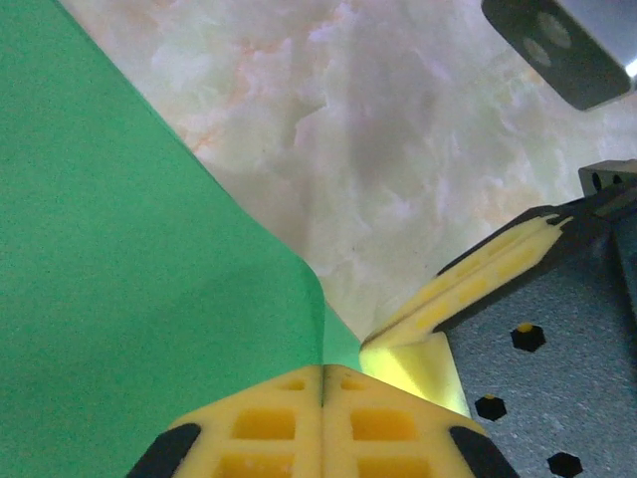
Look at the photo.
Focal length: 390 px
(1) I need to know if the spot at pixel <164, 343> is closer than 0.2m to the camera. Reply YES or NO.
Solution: YES
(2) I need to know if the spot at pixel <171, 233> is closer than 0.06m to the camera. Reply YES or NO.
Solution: NO
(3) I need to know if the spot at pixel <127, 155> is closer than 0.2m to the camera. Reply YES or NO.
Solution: YES
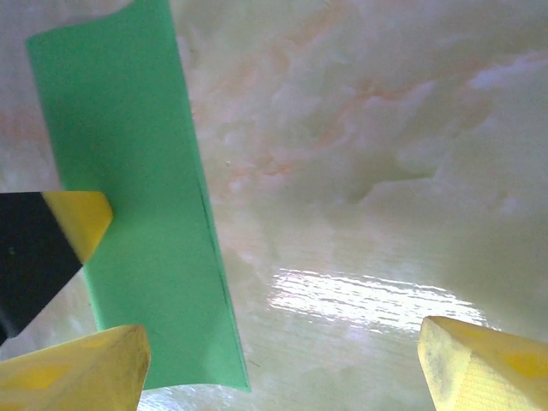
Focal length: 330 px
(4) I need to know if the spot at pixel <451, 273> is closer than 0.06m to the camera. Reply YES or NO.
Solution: NO
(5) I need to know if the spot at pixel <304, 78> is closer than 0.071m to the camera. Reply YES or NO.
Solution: NO
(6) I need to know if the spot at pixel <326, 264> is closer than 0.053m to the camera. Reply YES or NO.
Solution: NO
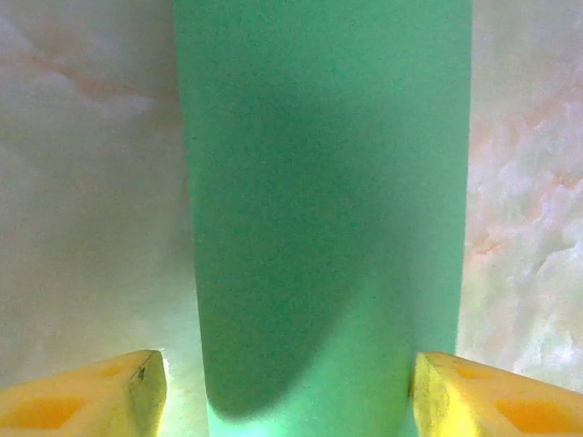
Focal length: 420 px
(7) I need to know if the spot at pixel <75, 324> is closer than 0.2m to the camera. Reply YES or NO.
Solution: YES
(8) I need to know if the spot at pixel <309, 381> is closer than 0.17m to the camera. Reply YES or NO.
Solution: YES
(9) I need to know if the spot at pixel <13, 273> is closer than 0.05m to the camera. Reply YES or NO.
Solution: NO
